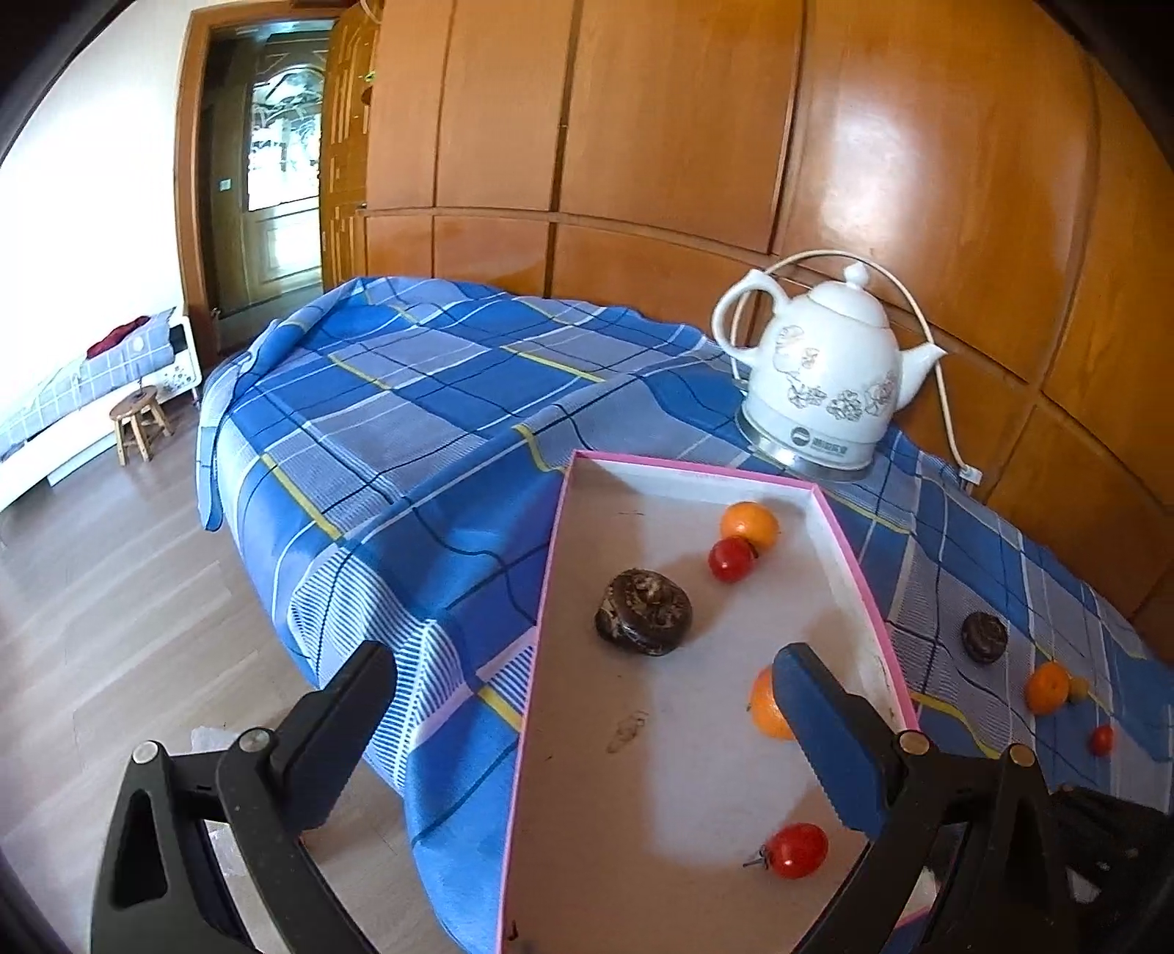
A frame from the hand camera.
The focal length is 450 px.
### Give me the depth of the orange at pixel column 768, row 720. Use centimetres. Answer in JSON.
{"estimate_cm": 17.2}

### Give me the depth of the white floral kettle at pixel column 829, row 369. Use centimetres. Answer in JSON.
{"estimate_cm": 32.6}

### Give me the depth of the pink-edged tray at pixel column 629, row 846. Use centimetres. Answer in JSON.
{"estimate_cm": 14.5}

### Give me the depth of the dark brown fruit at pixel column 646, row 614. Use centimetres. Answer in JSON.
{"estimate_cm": 21.3}

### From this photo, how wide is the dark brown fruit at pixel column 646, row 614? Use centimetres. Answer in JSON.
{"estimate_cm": 4.5}

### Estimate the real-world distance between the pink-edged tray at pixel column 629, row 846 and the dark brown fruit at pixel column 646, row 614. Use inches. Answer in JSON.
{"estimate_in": 4.3}

